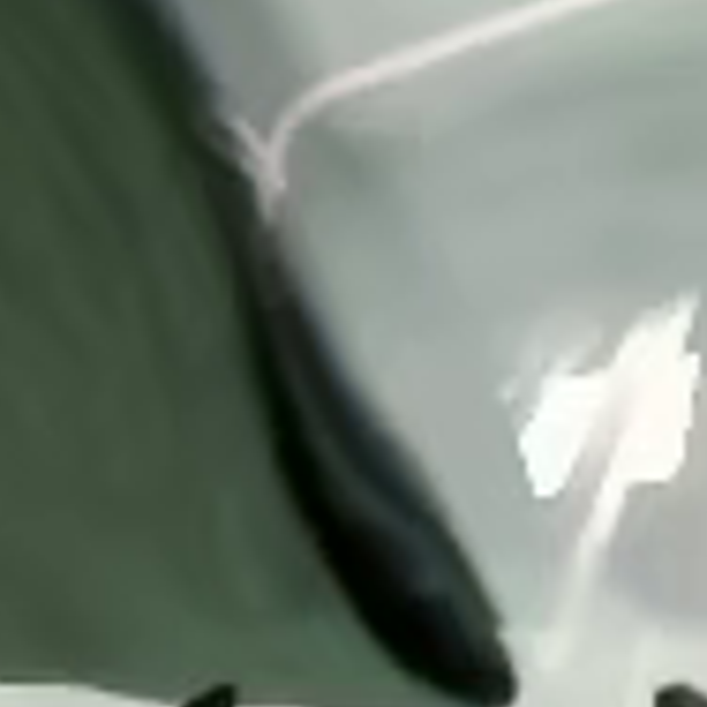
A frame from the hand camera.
Operator: the depth at the spot at pixel (236, 116) (millimetres)?
Robot: 167 mm
Operator: At what distance from the camera does the spot at pixel (470, 124) appear (millimetres)?
Robot: 153 mm
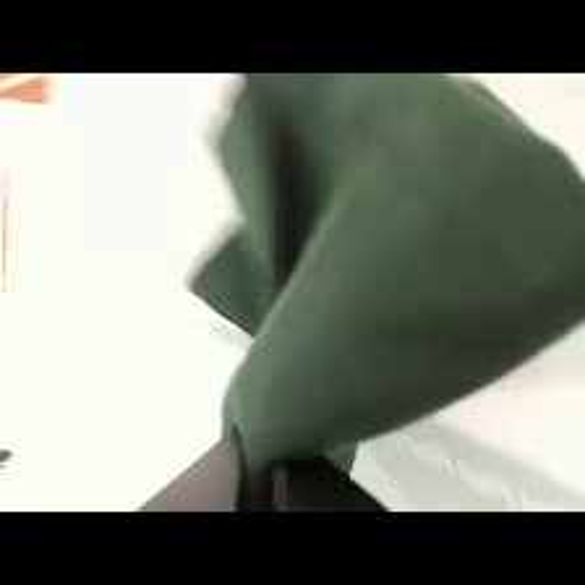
Operator: the depth at the spot at pixel (531, 450) (millimetres)?
Robot: 284 mm
Operator: At what distance from the camera does the spot at pixel (573, 442) appear (millimetres)?
Robot: 269 mm
